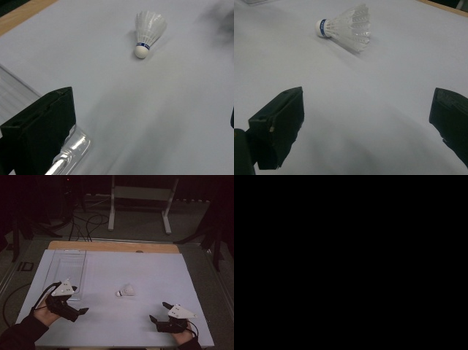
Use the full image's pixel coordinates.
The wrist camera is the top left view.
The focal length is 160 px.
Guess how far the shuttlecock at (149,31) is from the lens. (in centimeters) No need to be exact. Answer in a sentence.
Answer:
I'd say 29cm.
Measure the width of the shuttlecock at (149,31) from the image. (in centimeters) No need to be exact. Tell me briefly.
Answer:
roughly 5cm
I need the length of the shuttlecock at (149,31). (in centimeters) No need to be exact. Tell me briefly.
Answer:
7cm.
